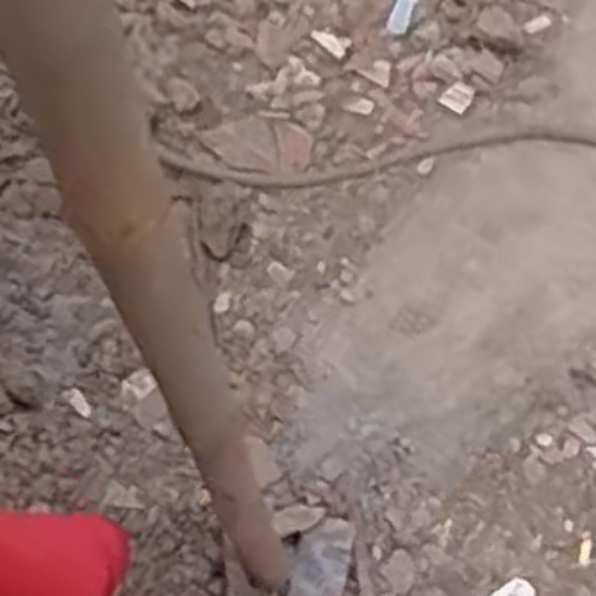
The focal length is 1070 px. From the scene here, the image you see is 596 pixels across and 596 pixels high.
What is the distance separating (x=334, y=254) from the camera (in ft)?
5.891

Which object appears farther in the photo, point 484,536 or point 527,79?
point 527,79

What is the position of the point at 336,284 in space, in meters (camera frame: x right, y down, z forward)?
(0.063, -0.020, 1.764)

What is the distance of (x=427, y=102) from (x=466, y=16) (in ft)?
0.714

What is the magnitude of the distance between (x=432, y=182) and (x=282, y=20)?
0.468 m

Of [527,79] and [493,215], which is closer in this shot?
[493,215]

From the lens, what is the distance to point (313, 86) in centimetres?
197.4

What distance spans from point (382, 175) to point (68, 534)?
5.050 ft

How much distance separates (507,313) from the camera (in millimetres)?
1733

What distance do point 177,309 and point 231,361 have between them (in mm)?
934

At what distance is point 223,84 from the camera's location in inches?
77.85

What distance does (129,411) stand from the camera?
167.9 cm

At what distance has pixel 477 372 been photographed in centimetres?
169.9

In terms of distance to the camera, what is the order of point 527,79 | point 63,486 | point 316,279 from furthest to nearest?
1. point 527,79
2. point 316,279
3. point 63,486

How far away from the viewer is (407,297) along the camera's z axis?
67.98 inches

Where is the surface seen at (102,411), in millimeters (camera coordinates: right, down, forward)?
(-305, 178, 1672)

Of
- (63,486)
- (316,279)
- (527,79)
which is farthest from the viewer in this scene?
(527,79)

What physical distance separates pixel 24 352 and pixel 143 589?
41.7 centimetres

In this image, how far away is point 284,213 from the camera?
1825 mm

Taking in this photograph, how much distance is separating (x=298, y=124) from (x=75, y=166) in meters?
1.353

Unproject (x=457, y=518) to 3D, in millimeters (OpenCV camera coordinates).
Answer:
(249, 343, 1638)

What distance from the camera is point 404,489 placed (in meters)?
1.642

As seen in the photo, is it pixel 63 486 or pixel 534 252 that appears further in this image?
pixel 534 252
